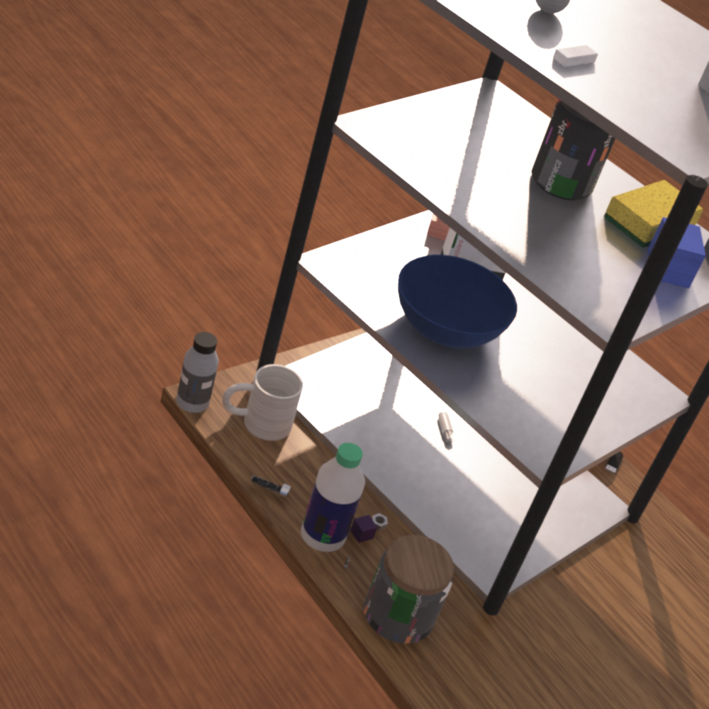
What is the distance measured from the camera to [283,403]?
1690 millimetres

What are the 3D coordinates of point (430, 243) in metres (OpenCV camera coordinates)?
(0.104, -0.152, 1.772)

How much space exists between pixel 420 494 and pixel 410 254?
1.050 feet

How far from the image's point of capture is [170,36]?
4.044 m

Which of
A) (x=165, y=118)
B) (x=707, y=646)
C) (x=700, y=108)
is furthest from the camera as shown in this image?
(x=165, y=118)

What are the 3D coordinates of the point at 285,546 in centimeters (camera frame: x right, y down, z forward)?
(-8.6, 23.8, 160.7)

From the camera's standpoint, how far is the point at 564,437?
1408 millimetres

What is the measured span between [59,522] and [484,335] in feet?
4.098

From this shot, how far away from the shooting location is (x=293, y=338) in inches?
121.53

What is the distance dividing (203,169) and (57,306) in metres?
0.735

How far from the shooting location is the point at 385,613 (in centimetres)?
150.2

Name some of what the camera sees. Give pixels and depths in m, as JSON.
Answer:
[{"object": "plug", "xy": [446, 427], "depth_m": 1.797}, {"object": "sponge", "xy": [644, 210], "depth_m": 1.493}]

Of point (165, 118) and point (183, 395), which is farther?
point (165, 118)

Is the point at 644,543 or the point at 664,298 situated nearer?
the point at 664,298

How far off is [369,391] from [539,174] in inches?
17.83

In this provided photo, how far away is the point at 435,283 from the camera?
1666 millimetres

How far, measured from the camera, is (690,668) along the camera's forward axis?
1.605 meters

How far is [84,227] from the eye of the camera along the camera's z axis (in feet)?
10.565
